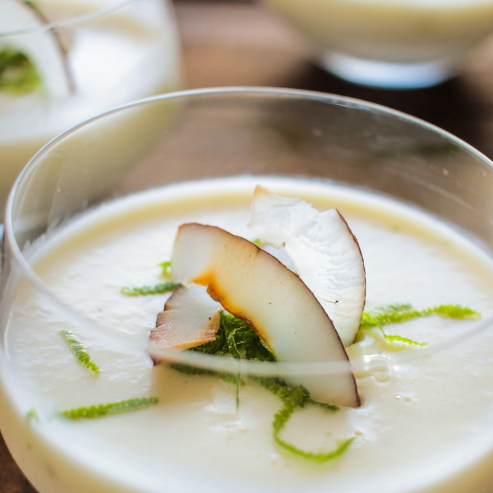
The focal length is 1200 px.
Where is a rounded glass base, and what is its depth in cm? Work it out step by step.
Pixel: (386, 71)
Opposite edges: (318, 62), (452, 75)
Size in the image = √((452 - 318)² + (75 - 62)²) = 135 px
True size ≈ 3.9 cm
Depth = focal length · true size / size in the image = 1200 · 3.9 / 135 = 34.7 cm
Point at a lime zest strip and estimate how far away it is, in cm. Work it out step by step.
Pixel: (410, 315)
Opposite edges: (362, 322), (478, 312)
Size in the image = √((478 - 362)² + (322 - 312)²) = 116 px
True size ≈ 2.0 cm
Depth = focal length · true size / size in the image = 1200 · 2.0 / 116 = 20.7 cm
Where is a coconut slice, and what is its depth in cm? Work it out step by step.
Pixel: (267, 304)
Opposite edges: (181, 226), (358, 399)
Size in the image = √((358 - 181)² + (399 - 226)²) = 248 px
True size ≈ 3.7 cm
Depth = focal length · true size / size in the image = 1200 · 3.7 / 248 = 17.9 cm
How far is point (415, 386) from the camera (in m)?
0.180
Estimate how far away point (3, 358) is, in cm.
18.8
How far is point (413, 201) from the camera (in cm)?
24.4
